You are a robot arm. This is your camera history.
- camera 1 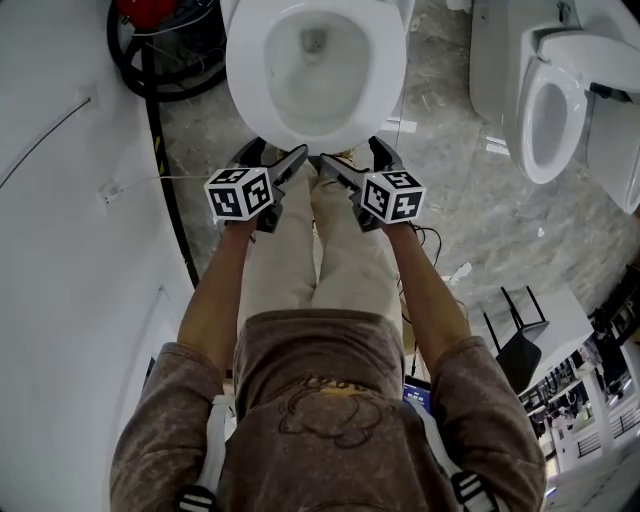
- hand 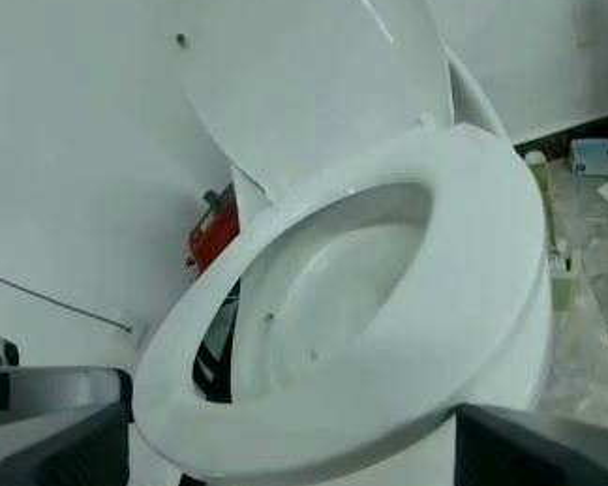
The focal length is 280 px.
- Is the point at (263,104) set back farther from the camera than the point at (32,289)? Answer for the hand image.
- No
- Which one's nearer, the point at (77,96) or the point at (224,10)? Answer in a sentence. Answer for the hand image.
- Comparing the point at (77,96) with the point at (224,10), the nearer to the camera is the point at (224,10).
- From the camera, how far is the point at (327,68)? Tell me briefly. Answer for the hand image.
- The depth of the point at (327,68) is 36.1 cm.
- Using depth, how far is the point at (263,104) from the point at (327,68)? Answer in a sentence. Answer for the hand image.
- The distance from the point at (263,104) to the point at (327,68) is 11.2 cm.
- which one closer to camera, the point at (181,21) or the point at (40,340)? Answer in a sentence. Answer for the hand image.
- Between the point at (181,21) and the point at (40,340), the one closer to the camera is the point at (181,21).
